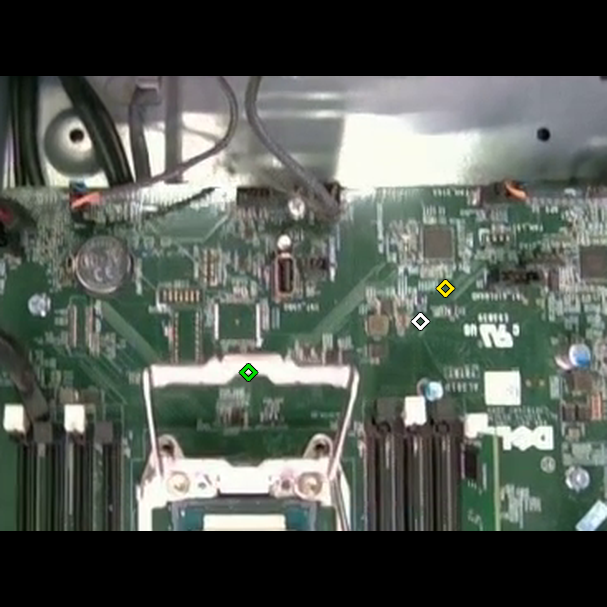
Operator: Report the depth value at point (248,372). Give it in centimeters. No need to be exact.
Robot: 23 centimetres.
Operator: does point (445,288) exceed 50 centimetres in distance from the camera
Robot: No.
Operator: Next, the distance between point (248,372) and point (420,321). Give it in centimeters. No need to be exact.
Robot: 7 centimetres.
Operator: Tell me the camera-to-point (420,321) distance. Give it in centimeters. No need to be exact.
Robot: 25 centimetres.
